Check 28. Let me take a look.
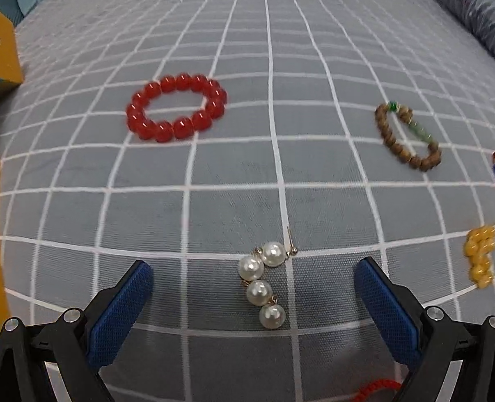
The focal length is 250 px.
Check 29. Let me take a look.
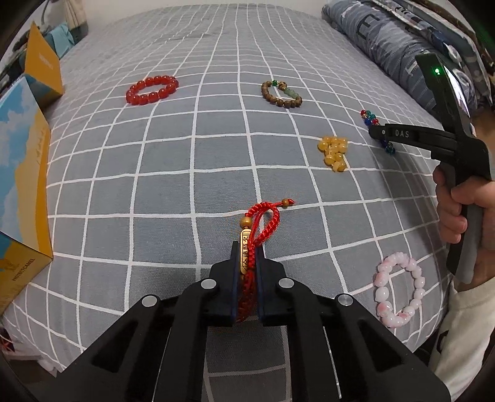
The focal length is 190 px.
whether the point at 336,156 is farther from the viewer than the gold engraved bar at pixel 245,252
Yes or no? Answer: yes
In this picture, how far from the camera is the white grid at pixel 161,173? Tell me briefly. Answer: The depth is 14.4 centimetres.
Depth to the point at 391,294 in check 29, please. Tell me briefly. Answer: Roughly 11.0 centimetres.
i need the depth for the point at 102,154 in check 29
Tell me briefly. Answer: I'd estimate 14.7 centimetres.
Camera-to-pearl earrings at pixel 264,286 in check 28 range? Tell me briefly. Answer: Somewhere near 10.8 centimetres.
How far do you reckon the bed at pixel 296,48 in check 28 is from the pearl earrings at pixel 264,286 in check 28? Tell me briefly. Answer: Around 22.5 centimetres.
